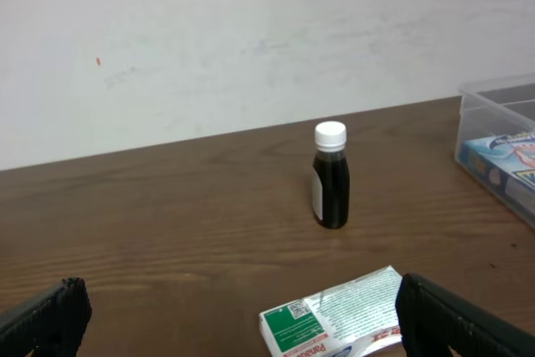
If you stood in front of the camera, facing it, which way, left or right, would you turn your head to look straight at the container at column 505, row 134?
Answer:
left
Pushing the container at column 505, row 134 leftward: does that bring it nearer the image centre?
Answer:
yes
